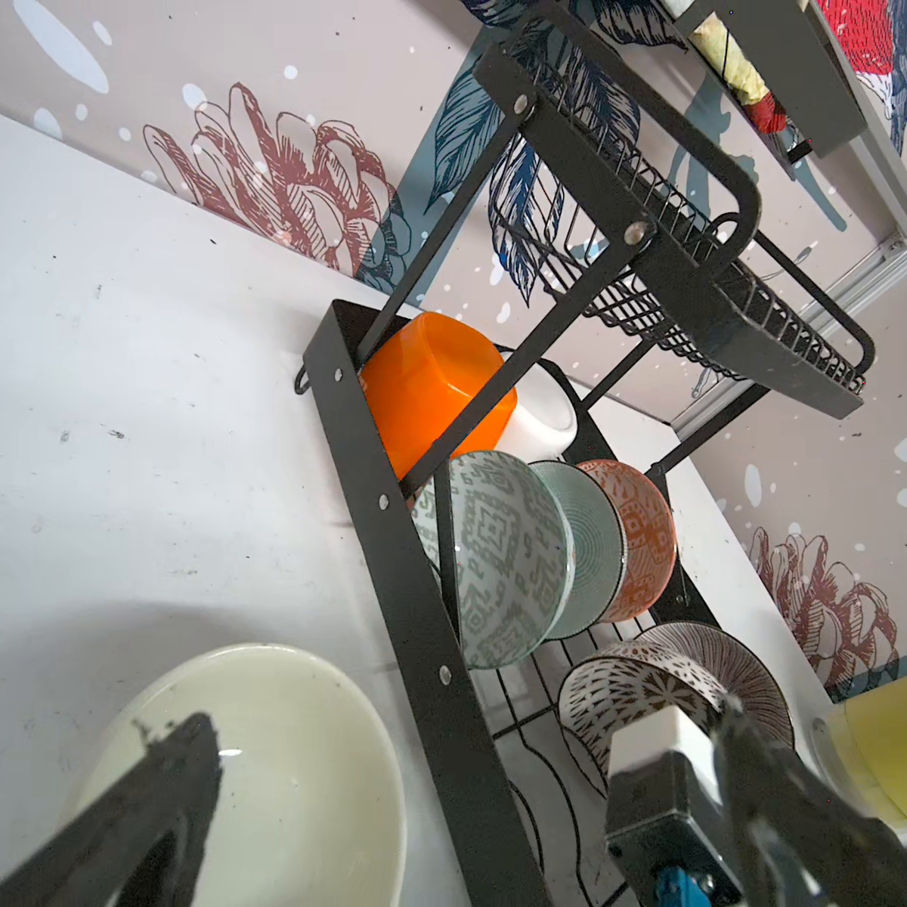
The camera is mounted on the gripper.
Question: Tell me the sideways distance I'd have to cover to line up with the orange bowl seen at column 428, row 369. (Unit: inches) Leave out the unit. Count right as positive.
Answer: -0.7

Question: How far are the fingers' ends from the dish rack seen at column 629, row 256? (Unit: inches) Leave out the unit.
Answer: 6.8

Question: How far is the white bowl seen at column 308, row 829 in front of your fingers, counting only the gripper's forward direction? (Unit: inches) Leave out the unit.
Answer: 2.7

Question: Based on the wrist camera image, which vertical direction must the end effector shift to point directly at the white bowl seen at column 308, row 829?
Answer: down

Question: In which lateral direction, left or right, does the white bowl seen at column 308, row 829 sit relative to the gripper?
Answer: left

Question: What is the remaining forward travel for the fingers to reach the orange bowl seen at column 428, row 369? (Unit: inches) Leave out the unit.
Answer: 10.2

